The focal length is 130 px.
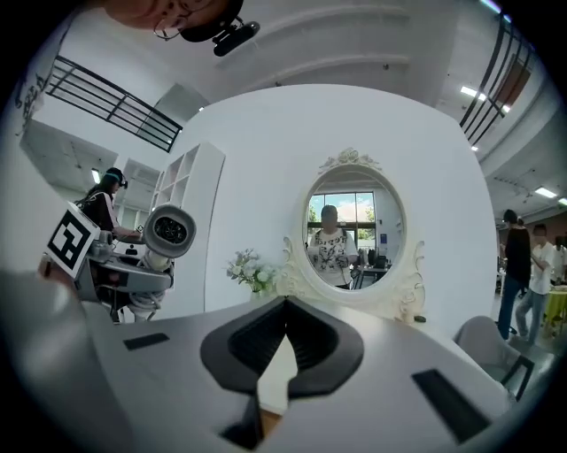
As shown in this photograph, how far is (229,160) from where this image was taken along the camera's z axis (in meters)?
0.994

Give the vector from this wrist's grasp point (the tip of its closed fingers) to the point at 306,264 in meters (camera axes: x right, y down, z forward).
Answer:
(0.098, 0.107, 0.470)

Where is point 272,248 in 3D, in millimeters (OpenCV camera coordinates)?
(-66, 99, 677)

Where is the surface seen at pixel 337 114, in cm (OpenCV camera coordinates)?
(32.7, -71.4, 65.4)

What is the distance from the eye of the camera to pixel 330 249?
58.1cm

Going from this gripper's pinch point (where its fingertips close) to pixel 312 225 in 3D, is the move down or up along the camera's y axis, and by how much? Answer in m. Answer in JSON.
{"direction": "up", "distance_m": 0.071}

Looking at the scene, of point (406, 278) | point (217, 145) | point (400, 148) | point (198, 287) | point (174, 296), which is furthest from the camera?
point (217, 145)

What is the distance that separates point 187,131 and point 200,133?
993 millimetres

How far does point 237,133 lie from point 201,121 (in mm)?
1479

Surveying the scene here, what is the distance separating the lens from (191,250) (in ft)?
2.706

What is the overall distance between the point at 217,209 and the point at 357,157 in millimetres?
952

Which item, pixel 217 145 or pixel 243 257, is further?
pixel 217 145

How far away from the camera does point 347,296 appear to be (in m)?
0.479

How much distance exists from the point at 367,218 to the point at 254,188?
0.647 meters

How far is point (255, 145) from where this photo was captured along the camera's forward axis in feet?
2.927

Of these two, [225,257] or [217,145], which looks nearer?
[225,257]

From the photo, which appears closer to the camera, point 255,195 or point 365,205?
point 365,205

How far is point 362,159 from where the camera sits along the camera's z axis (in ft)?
1.728

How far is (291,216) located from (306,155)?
0.360 meters

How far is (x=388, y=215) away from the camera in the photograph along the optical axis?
50.0cm

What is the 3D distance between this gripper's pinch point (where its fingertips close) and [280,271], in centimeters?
53.0

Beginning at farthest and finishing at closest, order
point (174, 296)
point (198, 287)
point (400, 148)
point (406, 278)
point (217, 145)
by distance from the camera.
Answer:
point (217, 145) > point (198, 287) > point (174, 296) > point (400, 148) > point (406, 278)

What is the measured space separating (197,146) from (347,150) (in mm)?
1107

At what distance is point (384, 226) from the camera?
501 mm

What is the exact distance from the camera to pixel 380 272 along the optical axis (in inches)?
18.58

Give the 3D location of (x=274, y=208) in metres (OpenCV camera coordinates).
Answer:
(-0.060, -0.111, 0.716)

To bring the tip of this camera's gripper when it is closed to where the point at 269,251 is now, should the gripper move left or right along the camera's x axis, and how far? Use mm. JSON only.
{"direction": "left", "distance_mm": 73}
